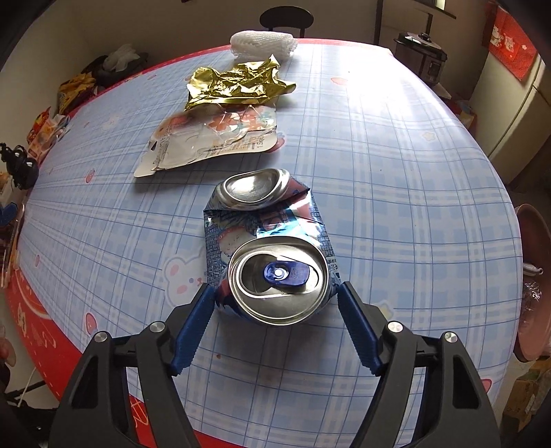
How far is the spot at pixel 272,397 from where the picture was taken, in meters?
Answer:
Approximately 0.111 meters.
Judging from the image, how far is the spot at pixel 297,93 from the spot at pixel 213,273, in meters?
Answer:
I get 0.231 meters.
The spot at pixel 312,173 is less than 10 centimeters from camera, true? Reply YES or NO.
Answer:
NO
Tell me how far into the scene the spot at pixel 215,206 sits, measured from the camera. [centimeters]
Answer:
Somewhere near 14.6 centimeters.
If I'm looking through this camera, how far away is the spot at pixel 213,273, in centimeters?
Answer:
About 12.7 centimeters.
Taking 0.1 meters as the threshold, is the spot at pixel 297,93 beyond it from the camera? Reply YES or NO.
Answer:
YES
